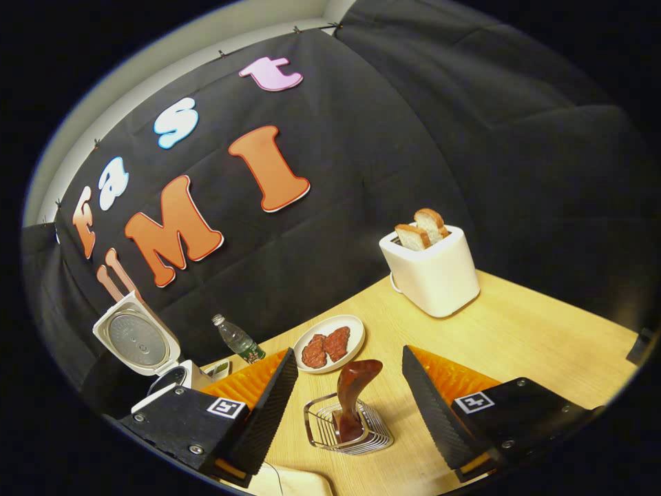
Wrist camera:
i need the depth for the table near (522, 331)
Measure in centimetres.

19.7 centimeters.

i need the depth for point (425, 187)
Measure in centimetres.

62.3 centimeters.

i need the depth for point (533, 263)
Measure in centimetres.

45.2 centimeters.

